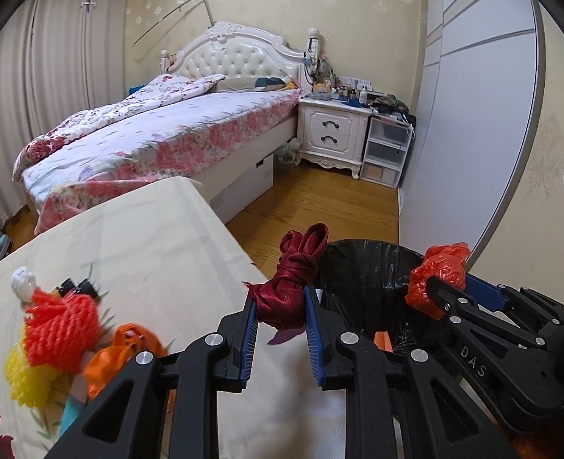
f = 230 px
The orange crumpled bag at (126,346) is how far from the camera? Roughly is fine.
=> 0.1 meters
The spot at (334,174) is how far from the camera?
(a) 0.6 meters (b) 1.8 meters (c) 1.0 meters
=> b
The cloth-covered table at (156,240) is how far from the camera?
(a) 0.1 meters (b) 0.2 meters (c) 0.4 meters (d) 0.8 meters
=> b
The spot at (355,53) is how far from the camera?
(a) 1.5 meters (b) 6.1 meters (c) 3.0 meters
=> a
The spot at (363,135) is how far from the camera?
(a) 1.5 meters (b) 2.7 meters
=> a
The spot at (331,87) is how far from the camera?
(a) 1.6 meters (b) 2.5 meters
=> a
